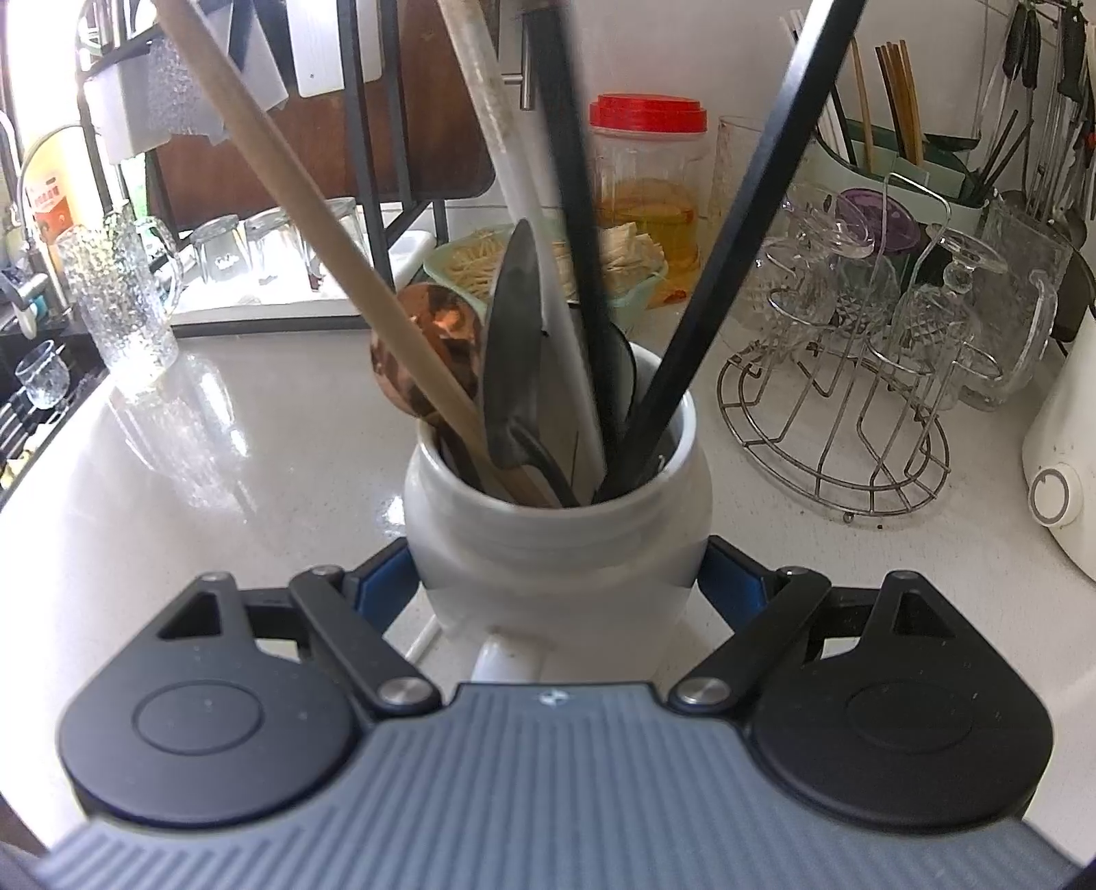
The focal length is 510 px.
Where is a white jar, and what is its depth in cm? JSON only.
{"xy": [580, 594], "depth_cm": 9.2}
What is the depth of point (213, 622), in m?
0.07
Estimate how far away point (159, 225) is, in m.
0.34
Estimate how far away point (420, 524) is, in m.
0.10
